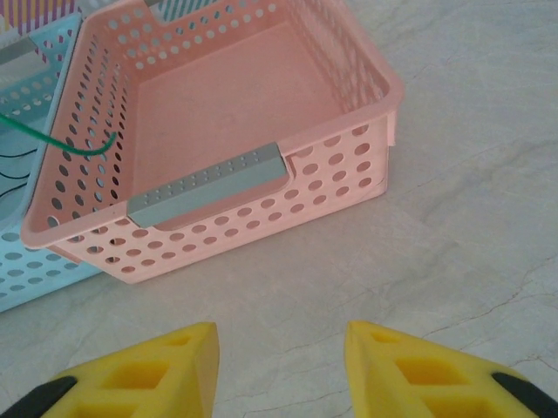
Would turning the camera to the left make the blue basket at (31, 273) drift toward the edge of the frame? Return JSON.
=> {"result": "no"}
Should a planner that only sees the left half of the picture be able to grasp the blue basket at (31, 273)? Return JSON.
=> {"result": "yes"}
